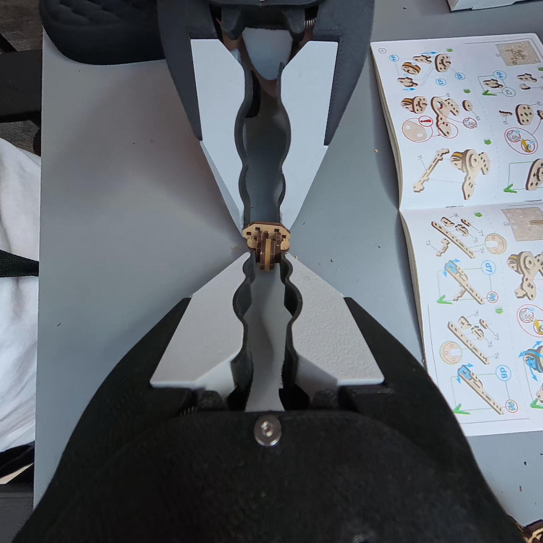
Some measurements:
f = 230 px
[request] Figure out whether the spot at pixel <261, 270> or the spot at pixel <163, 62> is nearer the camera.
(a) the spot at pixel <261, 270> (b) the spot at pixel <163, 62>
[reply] a
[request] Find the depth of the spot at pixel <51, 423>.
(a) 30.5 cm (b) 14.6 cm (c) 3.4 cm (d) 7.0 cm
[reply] b
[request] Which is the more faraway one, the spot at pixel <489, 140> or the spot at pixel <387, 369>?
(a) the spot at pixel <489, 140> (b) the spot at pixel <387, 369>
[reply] a
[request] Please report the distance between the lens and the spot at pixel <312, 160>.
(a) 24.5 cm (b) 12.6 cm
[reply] b
